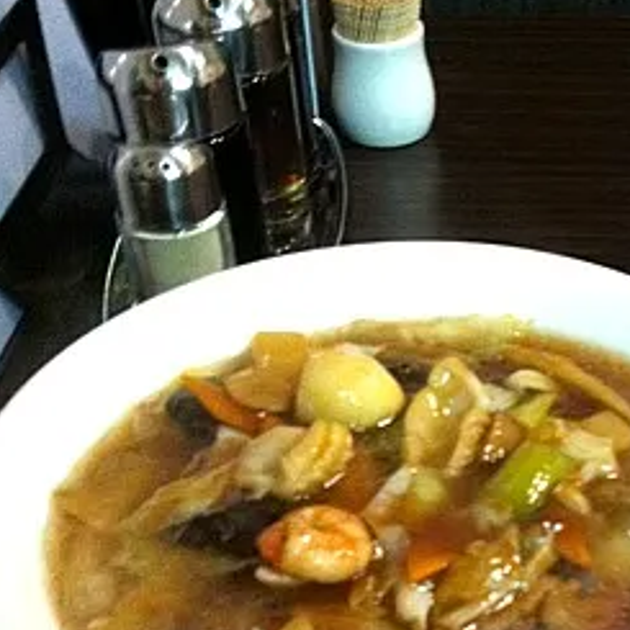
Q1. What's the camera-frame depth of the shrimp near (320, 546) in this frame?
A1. 25.8 in

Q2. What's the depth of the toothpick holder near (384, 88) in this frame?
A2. 38.4 in

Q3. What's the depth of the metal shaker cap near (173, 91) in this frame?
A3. 31.6 in

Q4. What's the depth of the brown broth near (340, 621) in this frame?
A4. 25.8 in

